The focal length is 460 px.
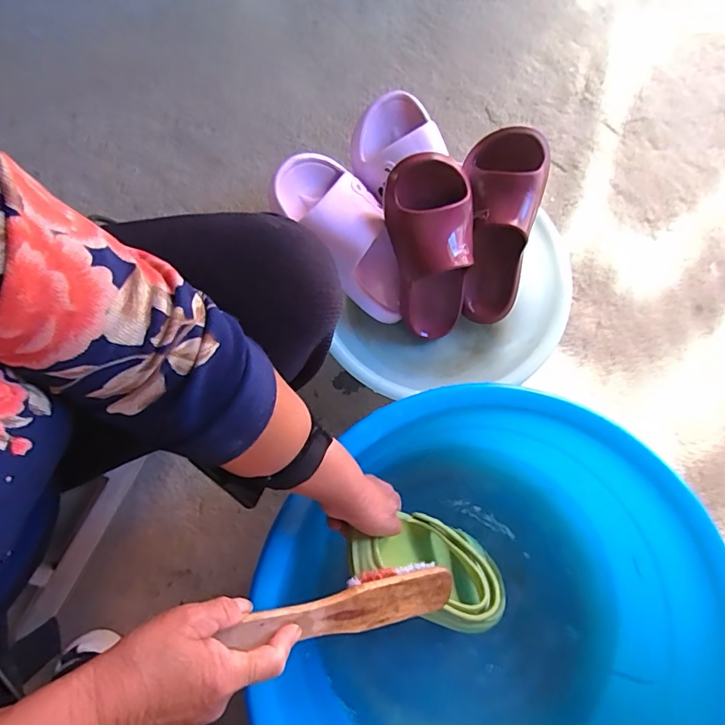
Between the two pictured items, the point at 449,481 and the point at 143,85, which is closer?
the point at 449,481

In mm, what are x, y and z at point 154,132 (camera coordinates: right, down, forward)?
(-322, -357, 720)

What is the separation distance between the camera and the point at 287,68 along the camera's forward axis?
0.758 metres

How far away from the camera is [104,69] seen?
2.455 feet

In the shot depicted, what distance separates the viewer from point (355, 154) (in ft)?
1.883

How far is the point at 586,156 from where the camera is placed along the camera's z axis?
753mm

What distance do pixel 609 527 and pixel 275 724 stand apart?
0.401 m

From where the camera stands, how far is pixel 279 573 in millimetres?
424

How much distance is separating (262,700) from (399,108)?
2.113 ft

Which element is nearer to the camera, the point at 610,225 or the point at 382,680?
the point at 382,680

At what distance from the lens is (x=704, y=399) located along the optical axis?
0.662 m

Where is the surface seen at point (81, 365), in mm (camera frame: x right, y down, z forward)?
(-140, 1, 231)

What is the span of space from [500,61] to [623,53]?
0.355 m

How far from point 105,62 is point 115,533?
73.3 centimetres

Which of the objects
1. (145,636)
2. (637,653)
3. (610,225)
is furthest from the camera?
(610,225)

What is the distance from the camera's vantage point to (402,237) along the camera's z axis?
0.535 metres

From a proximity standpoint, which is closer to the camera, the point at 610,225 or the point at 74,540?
the point at 74,540

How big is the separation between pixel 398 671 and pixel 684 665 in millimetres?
293

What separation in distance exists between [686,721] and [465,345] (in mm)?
459

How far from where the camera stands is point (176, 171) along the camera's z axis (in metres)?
0.700

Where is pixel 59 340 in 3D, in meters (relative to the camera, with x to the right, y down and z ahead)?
(-0.141, -0.010, 0.217)

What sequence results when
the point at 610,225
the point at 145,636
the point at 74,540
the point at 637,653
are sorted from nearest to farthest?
the point at 145,636 < the point at 637,653 < the point at 74,540 < the point at 610,225

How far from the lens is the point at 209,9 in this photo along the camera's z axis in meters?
0.797
